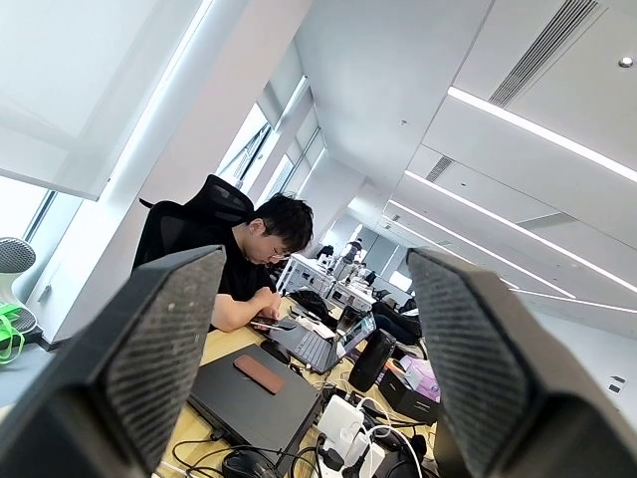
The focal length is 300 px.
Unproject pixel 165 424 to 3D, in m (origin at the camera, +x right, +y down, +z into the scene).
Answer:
(-0.034, 0.040, 0.068)

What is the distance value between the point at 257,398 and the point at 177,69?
1.344m

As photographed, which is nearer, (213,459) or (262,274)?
(213,459)

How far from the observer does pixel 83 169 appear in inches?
52.84

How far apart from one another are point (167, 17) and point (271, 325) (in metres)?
1.391

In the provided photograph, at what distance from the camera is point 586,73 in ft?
6.152

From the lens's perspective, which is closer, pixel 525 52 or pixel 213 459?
pixel 213 459

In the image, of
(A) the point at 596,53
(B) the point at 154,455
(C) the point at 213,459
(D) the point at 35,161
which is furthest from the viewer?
(A) the point at 596,53

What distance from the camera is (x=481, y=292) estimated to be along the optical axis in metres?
0.065

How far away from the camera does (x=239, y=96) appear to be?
5.026 ft

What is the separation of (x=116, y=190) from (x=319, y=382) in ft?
3.822

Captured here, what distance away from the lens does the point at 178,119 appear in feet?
4.210

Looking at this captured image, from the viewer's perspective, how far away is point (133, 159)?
4.291 ft

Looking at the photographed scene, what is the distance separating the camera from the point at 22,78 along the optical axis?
1.008 meters

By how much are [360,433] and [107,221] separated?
1.314m

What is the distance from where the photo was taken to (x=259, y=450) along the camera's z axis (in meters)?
0.503

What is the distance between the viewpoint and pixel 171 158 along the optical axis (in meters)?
1.354

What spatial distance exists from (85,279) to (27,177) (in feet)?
1.500

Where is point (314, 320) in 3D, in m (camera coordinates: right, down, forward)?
(-0.013, 0.368, 1.509)

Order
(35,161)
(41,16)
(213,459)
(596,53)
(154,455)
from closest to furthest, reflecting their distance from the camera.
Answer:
(154,455) < (213,459) < (41,16) < (35,161) < (596,53)

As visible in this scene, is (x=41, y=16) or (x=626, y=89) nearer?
(x=41, y=16)

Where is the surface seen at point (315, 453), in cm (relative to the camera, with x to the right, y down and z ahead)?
(-0.3, 40.9, 59.8)

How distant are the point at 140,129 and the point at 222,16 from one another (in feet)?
1.941
